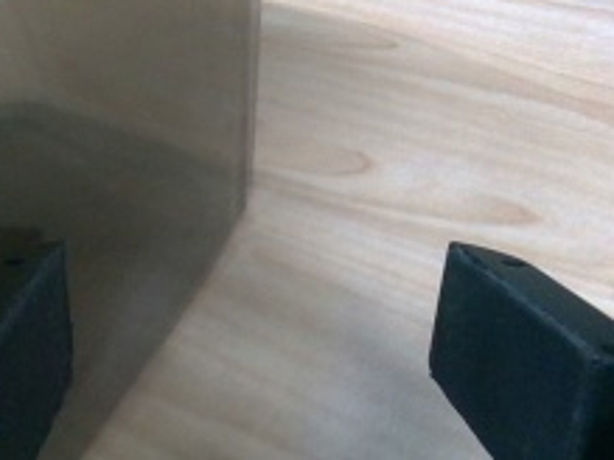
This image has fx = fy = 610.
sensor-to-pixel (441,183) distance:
0.201 m
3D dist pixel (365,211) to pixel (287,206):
0.024 m
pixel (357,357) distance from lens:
0.162 m
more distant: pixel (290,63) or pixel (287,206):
pixel (290,63)
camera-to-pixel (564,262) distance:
0.182 m
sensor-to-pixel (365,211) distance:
0.193 m
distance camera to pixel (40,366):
0.078 m
